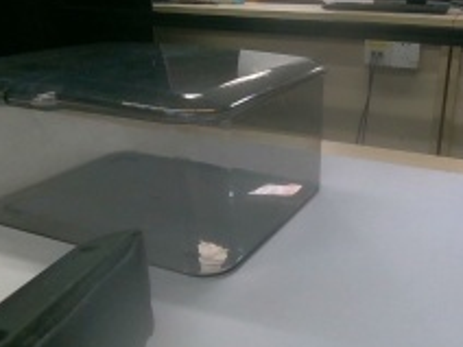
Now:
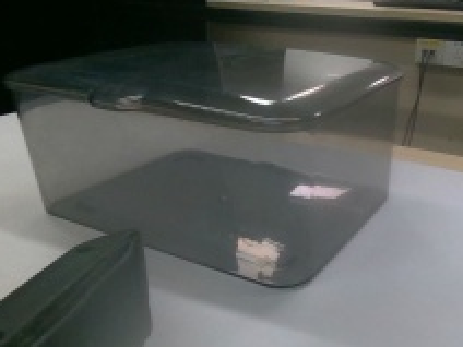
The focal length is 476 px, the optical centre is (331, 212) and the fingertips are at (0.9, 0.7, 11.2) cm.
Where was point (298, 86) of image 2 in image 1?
[217, 79]
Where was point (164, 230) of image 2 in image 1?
[92, 227]
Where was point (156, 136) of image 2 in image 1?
[81, 135]
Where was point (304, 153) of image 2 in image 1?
[223, 146]
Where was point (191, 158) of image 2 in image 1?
[125, 159]
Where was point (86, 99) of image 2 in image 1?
[1, 97]
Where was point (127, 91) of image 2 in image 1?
[42, 88]
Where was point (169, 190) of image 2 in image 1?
[93, 187]
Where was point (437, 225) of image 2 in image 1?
[367, 214]
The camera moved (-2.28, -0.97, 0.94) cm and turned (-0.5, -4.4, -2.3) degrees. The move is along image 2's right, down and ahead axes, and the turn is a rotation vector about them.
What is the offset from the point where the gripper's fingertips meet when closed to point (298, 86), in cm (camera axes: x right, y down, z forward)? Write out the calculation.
Match in image 1: (217, 79)
Lens distortion: small
Corrected for the turn = (217, 79) rotated by (0.5, 4.4, 2.3) degrees = (260, 73)
Shift in x = 260 - 298 = -38 px
Pixels from centre = 260 - 331 = -71 px
Depth = (focal length × move right - pixels from centre × move ahead) / shift = (476 × (-2.28) - (-71) × 0.94) / (-38) = (-1085.28 - (-66.74)) / (-38) = -1018.54 / (-38) = 26.8 cm
Right of the camera = (x - centre x) × depth / focal length = (298 - 331) × 26.8 / 476 = -1.9 cm
Down from the camera = (y - centre y) × depth / focal length = (86 - 212) × 26.8 / 476 = -7.1 cm
Offset = (right, down, depth) - fingertips = (-1.9, -7.1, 26.8) - (0.9, 0.7, 11.2) = (-2.8, -7.8, 15.6) cm
Would the fingertips close on that exact spot? no
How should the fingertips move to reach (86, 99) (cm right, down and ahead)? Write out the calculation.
Match in image 1: (1, 97)
Lens distortion: small
Corrected for the turn = (1, 97) rotated by (0.5, 4.4, 2.3) degrees = (56, 86)
Shift in x = 56 - 86 = -30 px
Pixels from centre = 56 - 331 = -275 px
Depth = (focal length × move right - pixels from centre × move ahead) / shift = (476 × (-2.28) - (-275) × 0.94) / (-30) = (-1085.28 - (-258.5)) / (-30) = -826.78 / (-30) = 27.6 cm
Right of the camera ≈ -14.3 cm
Down from the camera ≈ -6.7 cm
Offset = (right, down, depth) - fingertips = (-14.3, -6.7, 27.6) - (0.9, 0.7, 11.2) = (-15.2, -7.4, 16.4) cm
Would the fingertips close on that exact spot? no
